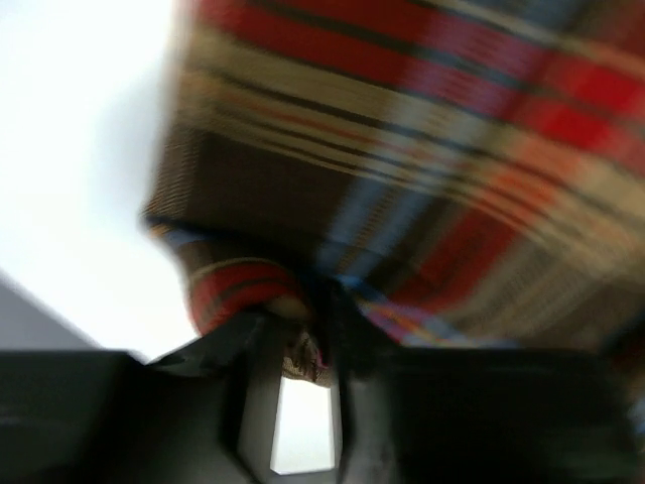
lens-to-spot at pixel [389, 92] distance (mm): 106
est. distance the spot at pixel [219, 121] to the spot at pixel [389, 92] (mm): 49
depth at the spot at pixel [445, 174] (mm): 120
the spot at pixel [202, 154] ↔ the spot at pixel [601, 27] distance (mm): 109
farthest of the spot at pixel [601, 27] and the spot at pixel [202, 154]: spot at pixel [202, 154]
